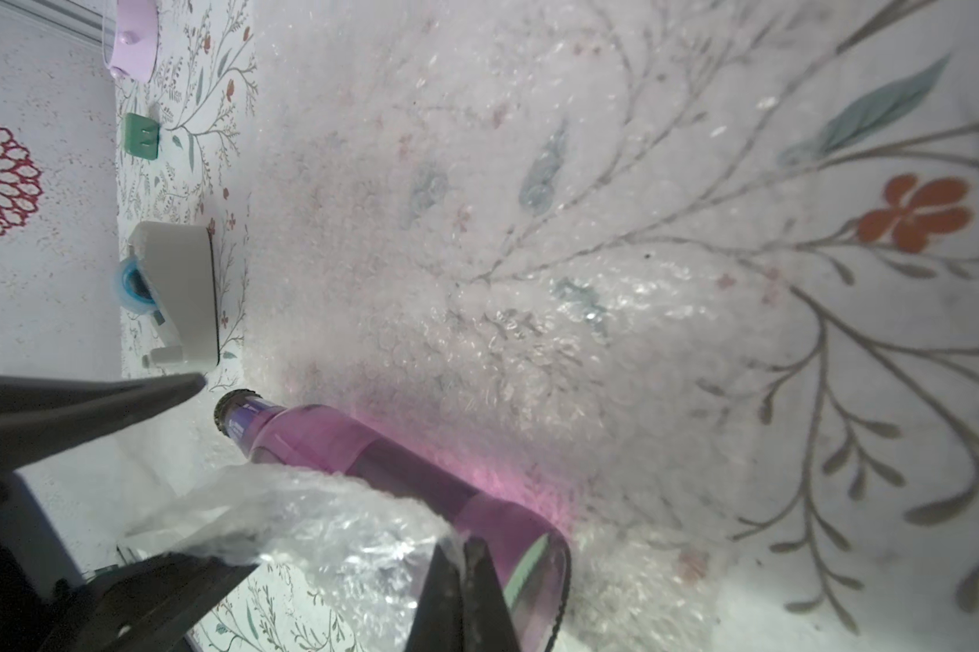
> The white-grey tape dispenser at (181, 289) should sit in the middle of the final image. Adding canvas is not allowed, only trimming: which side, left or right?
right
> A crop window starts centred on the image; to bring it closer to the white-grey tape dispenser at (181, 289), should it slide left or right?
left
